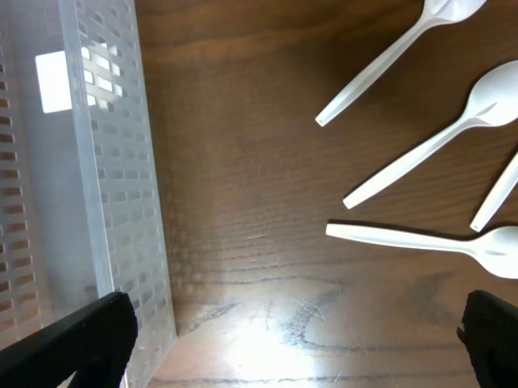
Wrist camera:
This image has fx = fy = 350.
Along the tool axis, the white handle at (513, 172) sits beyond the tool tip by 16cm.
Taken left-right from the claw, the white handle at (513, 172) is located 15cm to the right.
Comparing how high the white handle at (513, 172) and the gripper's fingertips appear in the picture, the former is higher.
